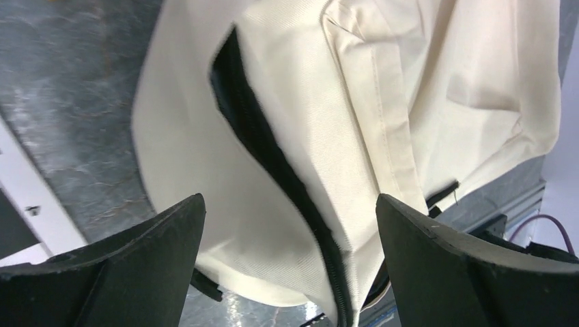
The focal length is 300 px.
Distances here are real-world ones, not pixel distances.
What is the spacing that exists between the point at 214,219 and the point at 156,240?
7.5cm

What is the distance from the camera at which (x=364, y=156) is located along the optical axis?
275 mm

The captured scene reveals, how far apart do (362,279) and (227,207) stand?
18.1cm

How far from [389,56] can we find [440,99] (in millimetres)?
67

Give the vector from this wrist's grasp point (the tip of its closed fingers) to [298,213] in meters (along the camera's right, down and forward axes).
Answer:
(0.004, 0.003, -0.019)

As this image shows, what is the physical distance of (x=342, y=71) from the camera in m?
0.23

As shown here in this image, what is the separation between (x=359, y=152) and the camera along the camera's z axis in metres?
0.27

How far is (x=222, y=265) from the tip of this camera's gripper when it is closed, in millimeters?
86

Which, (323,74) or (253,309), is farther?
(253,309)

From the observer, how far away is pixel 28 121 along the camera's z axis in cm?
15.2

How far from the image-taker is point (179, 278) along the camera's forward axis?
0.12m

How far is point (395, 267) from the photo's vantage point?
0.12m

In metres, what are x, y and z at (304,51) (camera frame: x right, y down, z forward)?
(0.008, -0.083, 0.215)

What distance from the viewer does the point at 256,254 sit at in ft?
0.52

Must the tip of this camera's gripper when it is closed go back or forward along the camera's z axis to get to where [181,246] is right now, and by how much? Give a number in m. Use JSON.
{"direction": "back", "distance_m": 0.033}

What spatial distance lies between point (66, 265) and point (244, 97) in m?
0.08

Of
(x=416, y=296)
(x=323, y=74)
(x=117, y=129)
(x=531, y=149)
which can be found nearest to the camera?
(x=416, y=296)

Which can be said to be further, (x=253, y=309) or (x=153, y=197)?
(x=253, y=309)

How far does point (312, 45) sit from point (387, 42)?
0.194 feet

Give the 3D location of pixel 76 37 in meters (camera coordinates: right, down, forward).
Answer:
(-0.115, -0.068, 0.155)

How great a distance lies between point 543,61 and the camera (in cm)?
28.2

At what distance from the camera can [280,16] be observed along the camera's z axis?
0.638ft

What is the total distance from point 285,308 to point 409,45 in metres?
0.27

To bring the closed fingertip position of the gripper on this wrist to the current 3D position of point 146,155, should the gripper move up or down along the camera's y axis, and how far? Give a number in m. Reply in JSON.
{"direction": "up", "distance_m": 0.024}

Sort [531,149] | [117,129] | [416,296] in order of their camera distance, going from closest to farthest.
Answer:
[416,296] → [117,129] → [531,149]

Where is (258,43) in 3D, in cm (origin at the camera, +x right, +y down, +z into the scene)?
(-2.3, -7.9, 19.2)

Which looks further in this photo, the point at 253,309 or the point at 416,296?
the point at 253,309
